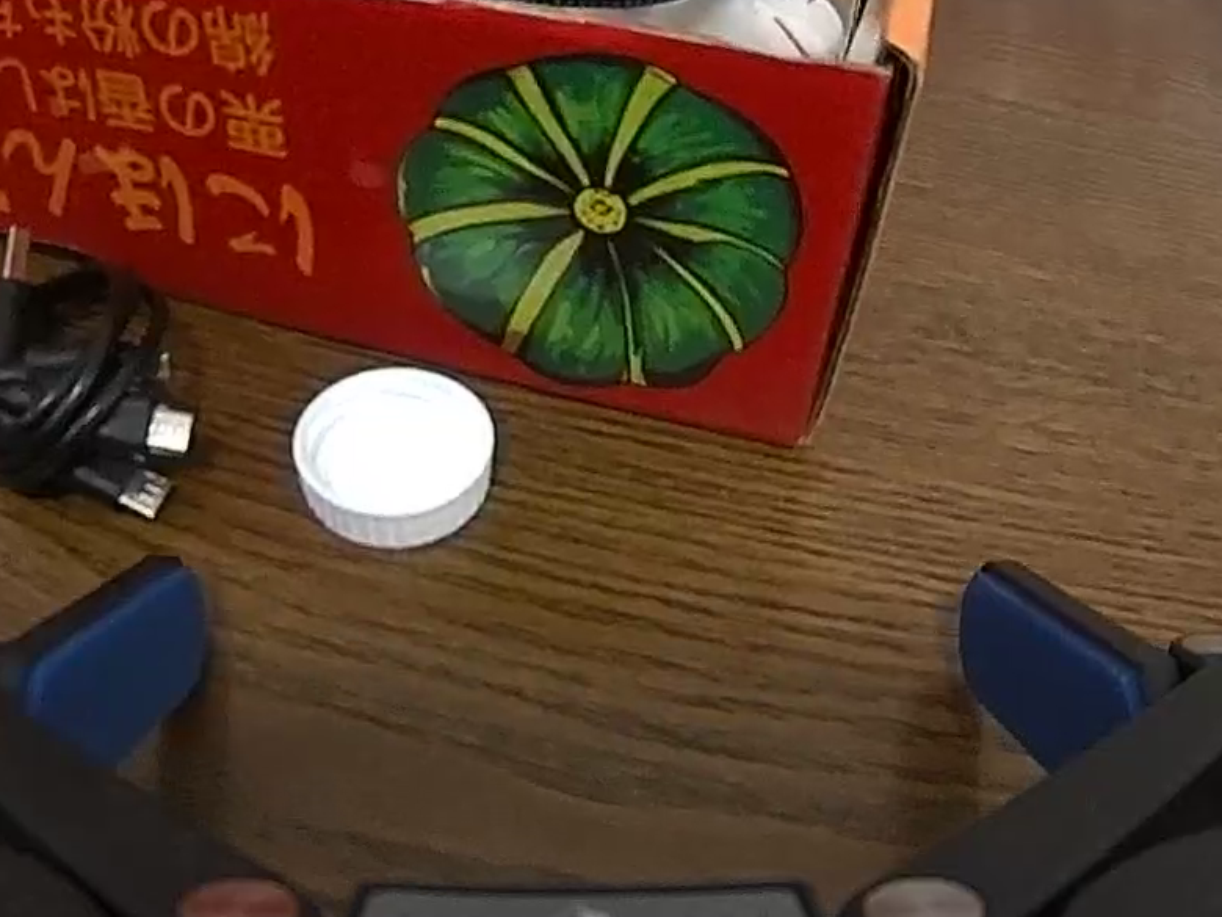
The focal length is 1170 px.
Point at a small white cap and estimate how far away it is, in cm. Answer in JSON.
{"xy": [397, 445], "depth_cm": 17.3}
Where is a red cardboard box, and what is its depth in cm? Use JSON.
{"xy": [632, 218], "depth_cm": 16.6}
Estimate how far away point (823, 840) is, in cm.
13.5
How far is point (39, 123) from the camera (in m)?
0.187
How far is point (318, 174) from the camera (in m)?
0.176
